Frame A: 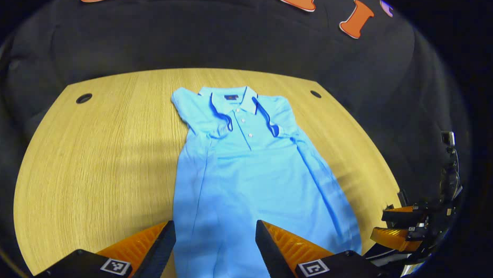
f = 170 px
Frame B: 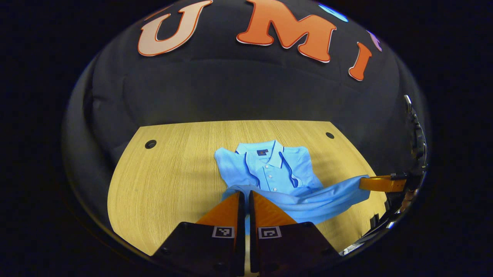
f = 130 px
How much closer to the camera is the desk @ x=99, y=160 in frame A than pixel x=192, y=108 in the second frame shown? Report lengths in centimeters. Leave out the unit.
24.4

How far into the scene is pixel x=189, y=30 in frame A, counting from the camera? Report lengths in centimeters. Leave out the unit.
39.7

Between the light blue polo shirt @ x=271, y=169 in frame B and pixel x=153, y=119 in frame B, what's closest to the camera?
light blue polo shirt @ x=271, y=169 in frame B

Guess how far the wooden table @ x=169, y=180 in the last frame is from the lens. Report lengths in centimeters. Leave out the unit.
29.6

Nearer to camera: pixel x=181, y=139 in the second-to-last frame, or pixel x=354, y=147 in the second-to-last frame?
pixel x=181, y=139 in the second-to-last frame

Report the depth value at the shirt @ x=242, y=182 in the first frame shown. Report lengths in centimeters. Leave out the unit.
28.2

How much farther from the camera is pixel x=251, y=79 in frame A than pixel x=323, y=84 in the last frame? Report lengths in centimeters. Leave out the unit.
17.9

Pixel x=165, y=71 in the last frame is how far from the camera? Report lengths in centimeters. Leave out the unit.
29.3

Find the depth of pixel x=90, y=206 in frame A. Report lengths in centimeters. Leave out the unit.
15.9

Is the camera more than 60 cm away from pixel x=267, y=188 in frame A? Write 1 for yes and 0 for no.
0

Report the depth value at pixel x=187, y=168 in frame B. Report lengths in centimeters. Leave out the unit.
34.2

